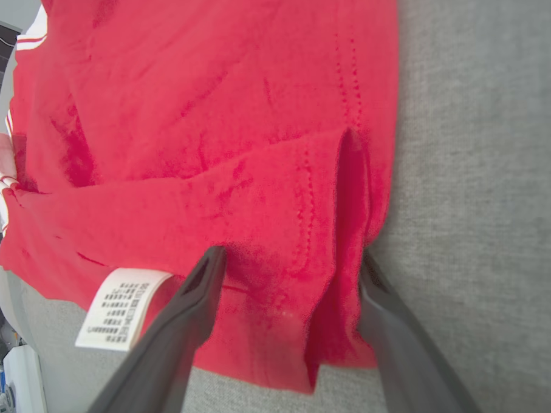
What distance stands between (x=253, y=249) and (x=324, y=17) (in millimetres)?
79

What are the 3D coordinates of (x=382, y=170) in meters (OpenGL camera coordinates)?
(0.030, 0.010, -0.083)

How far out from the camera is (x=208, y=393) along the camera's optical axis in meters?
0.131

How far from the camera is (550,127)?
6.3cm

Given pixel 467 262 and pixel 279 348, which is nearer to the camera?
pixel 467 262

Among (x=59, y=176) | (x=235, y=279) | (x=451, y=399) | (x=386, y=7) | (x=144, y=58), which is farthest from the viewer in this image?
(x=59, y=176)

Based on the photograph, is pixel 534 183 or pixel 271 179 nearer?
pixel 534 183

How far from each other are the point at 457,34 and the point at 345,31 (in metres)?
0.031

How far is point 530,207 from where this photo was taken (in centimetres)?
6.5

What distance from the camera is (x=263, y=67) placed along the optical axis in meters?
0.104

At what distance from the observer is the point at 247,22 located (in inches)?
4.15

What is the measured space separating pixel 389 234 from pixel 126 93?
0.467 feet

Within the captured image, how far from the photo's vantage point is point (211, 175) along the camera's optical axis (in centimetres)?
11.5

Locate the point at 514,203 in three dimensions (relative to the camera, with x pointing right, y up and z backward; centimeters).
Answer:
(5.5, 0.1, -6.7)

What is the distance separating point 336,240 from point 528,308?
0.047 meters

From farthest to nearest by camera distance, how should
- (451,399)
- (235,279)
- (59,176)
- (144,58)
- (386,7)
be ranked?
1. (59,176)
2. (144,58)
3. (235,279)
4. (386,7)
5. (451,399)

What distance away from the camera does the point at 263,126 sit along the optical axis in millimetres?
106

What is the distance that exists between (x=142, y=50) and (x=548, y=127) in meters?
0.162

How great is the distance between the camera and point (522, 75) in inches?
2.62

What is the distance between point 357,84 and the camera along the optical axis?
88mm

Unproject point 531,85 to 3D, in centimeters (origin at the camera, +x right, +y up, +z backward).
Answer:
(5.9, 2.8, -6.5)

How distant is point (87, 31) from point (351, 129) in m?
0.175
